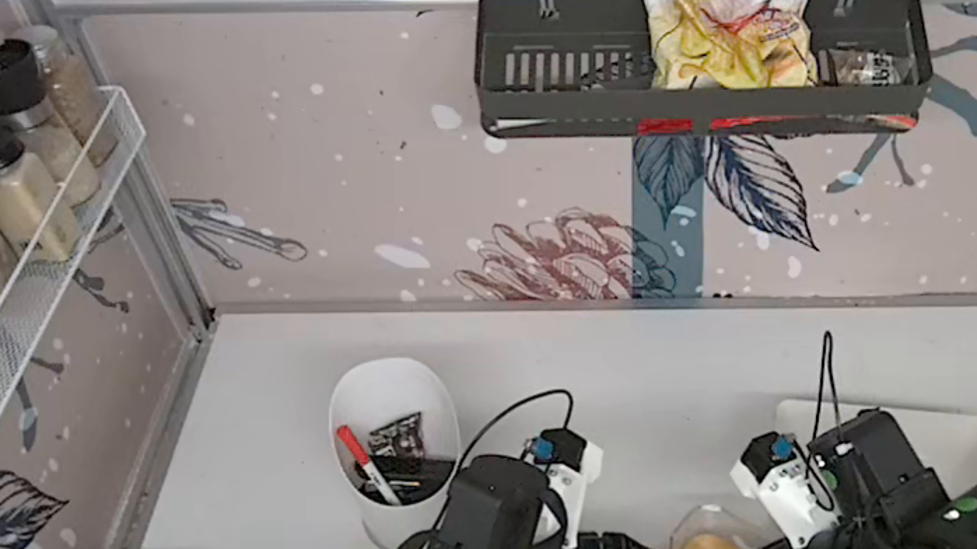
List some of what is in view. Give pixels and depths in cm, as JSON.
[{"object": "white oval cup holder", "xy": [396, 427], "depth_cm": 98.7}]
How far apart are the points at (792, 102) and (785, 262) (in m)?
0.380
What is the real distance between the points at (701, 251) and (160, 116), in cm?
61.7
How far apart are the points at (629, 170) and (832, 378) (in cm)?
51.0
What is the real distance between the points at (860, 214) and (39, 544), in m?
0.942
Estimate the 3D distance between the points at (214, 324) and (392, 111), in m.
0.373
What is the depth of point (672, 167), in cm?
116.0
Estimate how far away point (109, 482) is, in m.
1.134
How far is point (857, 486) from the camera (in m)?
0.711
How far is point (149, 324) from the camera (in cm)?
119.8
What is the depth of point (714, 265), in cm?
126.0
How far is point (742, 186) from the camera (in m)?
1.183
